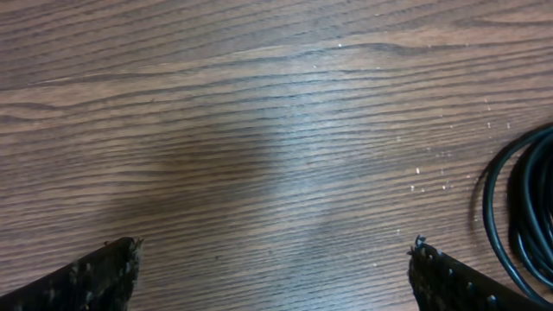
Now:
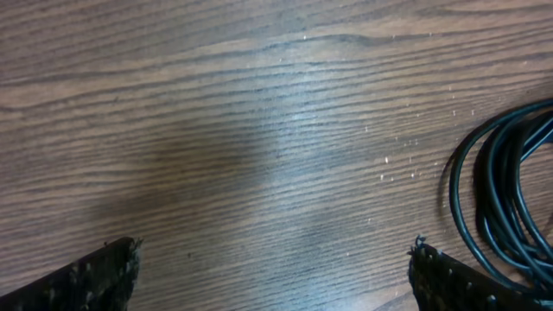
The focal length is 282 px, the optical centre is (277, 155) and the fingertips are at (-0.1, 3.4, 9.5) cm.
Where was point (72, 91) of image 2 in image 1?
[111, 91]
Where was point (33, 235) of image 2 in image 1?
[67, 230]
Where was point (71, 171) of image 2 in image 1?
[106, 170]
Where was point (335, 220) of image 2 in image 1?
[363, 230]
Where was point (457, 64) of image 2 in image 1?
[494, 76]
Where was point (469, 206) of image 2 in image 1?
[501, 222]
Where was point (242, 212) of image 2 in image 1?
[270, 217]
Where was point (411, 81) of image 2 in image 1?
[446, 92]
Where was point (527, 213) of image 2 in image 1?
out of view
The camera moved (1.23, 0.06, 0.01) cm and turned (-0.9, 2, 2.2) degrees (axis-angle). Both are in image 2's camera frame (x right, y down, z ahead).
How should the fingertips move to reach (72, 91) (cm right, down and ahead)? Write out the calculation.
Match in image 1: (111, 91)
Lens distortion: small, but there's too little parallax to triangulate reliably
Estimated depth: about 14.9 cm
Right of the camera: about -11.0 cm
Down from the camera: about -3.5 cm
From the fingertips = (right, down, depth) - fingertips = (-11.0, -3.5, 14.9) - (-0.1, 3.4, 9.5) = (-10.9, -6.9, 5.4) cm
Between the fingers? no
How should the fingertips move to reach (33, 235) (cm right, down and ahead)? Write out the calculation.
Match in image 1: (67, 230)
Lens distortion: small
Corrected for the turn = (67, 230) rotated by (0.9, -2, -2.2) degrees = (55, 236)
Disparity in x = 55 - 33 = 22 px
Pixels from centre = 55 - 277 = -222 px
Depth = (focal length * move right - pixels from centre * move ahead) / disparity = (282 * 1.23 - (-222) * 0.01) / 22 = (346.86 - (-2.22)) / 22 = 349.08 / 22 = 15.9 cm
Right of the camera: about -14.0 cm
Down from the camera: about 4.6 cm
From the fingertips = (right, down, depth) - fingertips = (-14.0, 4.6, 15.9) - (-0.1, 3.4, 9.5) = (-13.9, 1.2, 6.4) cm
Between the fingers? no
